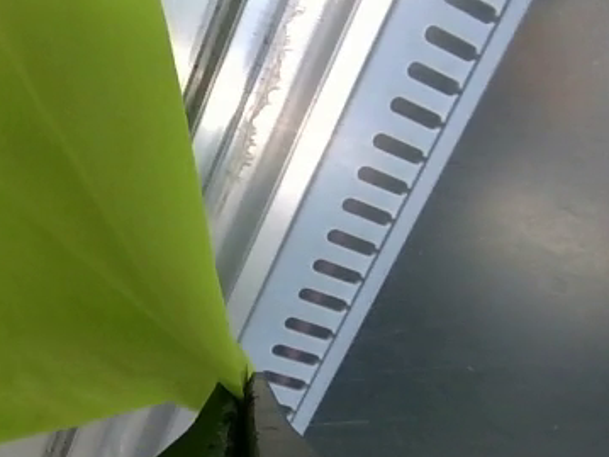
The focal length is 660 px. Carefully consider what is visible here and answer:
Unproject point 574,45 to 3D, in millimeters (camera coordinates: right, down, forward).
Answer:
(84, -57, 220)

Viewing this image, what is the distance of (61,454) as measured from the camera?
21.7 cm

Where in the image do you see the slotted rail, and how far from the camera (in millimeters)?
(414,179), 217 millimeters

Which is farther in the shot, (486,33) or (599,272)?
(599,272)

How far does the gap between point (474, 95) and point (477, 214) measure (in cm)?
4.1

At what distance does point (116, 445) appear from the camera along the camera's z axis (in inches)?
8.66

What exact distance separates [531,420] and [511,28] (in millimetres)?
157

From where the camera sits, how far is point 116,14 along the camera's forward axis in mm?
168

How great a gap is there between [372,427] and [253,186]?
11.2 cm

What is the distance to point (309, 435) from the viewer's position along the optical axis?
245mm

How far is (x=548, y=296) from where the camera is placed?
0.829 feet

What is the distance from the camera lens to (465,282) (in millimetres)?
243

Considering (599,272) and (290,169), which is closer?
(290,169)

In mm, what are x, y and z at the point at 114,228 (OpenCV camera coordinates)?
(-54, 0, 182)

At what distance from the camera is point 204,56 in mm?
186

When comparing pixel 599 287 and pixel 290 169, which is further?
pixel 599 287

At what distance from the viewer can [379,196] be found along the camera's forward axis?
0.21 metres
